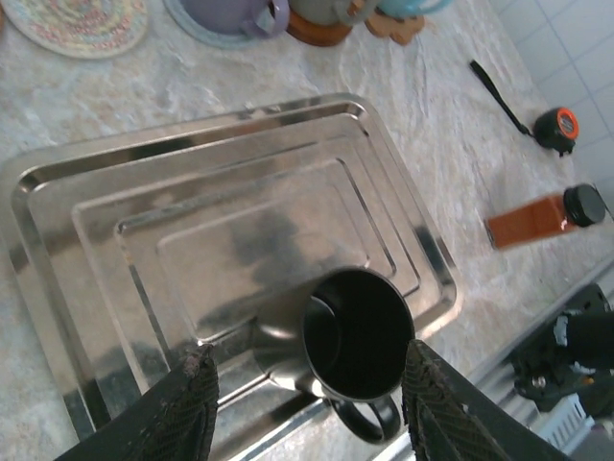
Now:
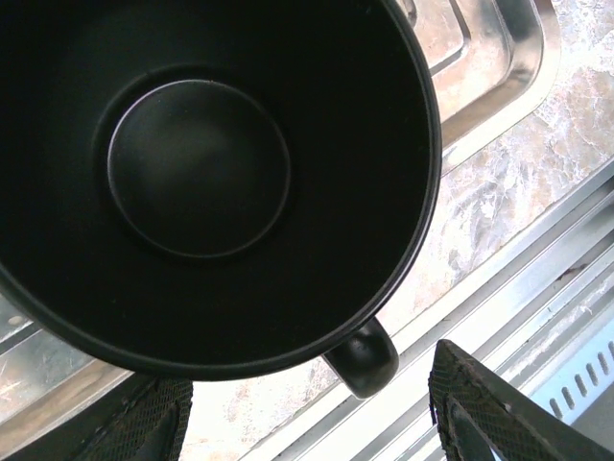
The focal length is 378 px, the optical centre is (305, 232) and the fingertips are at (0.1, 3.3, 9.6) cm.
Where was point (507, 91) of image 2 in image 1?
[441, 309]
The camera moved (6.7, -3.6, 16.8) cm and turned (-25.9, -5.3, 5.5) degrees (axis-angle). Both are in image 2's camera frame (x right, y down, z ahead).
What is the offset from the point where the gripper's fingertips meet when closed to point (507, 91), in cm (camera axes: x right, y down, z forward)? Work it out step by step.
Same point in image 1: (441, 309)
Lens distortion: small, but the shift is too small to rely on once the turn is undone
Estimated depth ≈ 18.9 cm
Right of the camera ≈ 10.3 cm
Down from the camera ≈ -7.1 cm
From the fingertips = (right, down, depth) - fingertips = (10.3, -7.1, 18.9) - (0.1, 3.3, 9.6) = (10.2, -10.4, 9.3) cm
If I closed now, would that point be between the fingertips? no
